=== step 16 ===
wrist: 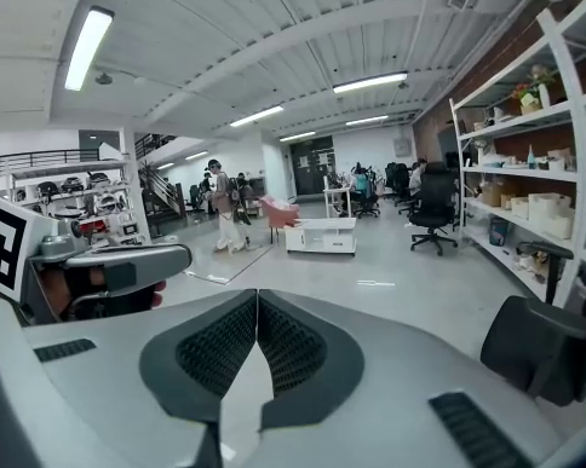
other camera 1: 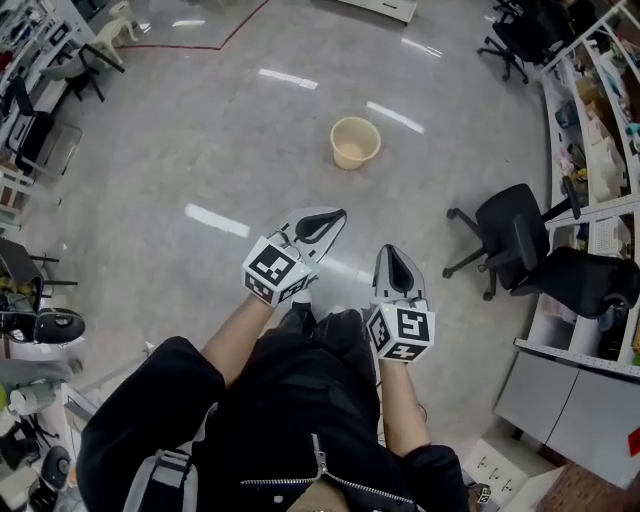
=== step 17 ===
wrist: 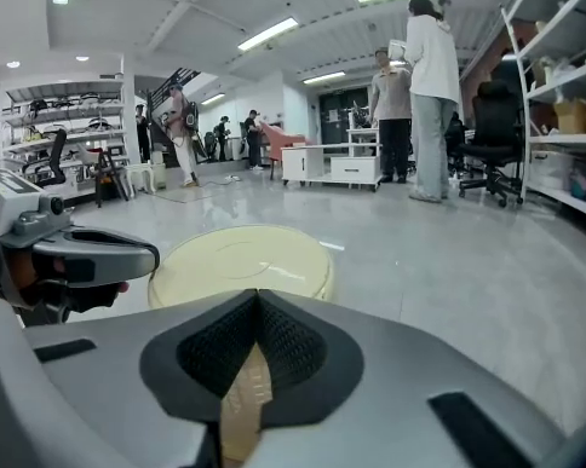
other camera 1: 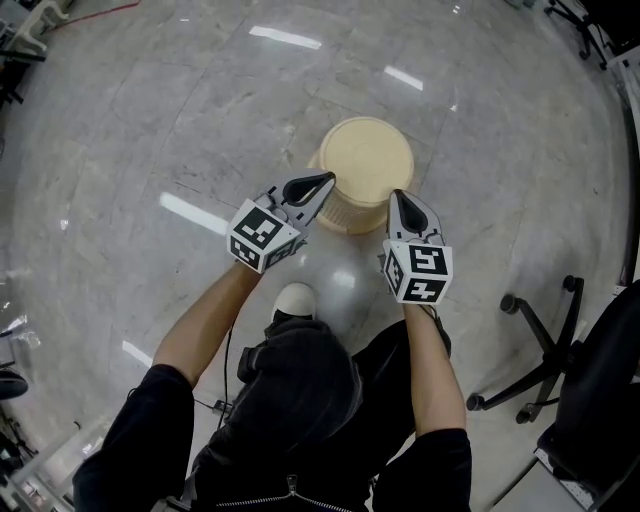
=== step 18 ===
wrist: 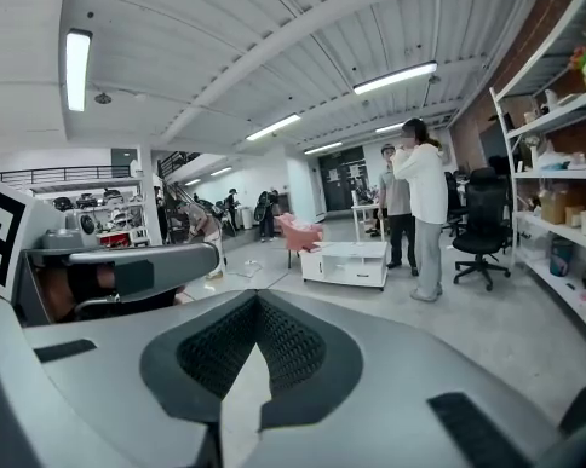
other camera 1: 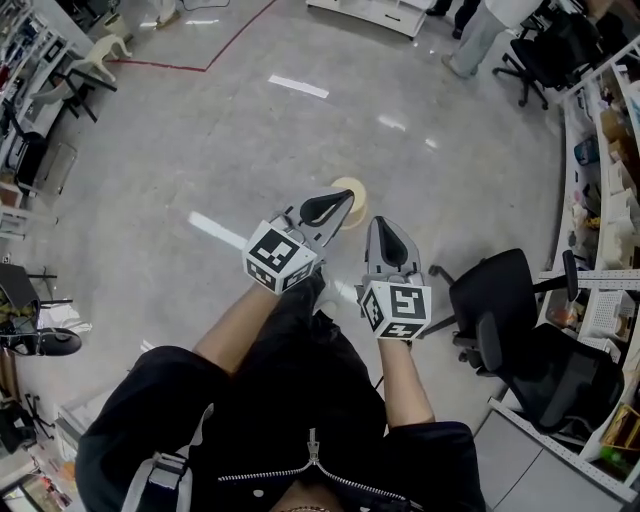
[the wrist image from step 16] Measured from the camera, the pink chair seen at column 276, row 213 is 3.17 metres away.
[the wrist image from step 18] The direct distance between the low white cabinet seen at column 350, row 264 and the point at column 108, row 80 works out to 3.66 metres.
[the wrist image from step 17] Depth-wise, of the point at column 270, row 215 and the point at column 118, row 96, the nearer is the point at column 270, row 215.
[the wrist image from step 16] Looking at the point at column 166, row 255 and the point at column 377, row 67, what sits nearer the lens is the point at column 166, row 255.
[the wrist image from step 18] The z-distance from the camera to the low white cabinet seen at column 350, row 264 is 2.10 metres.
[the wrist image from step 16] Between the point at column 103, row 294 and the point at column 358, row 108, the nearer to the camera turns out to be the point at column 103, row 294.
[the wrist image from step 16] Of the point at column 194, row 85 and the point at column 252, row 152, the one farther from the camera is the point at column 252, row 152.
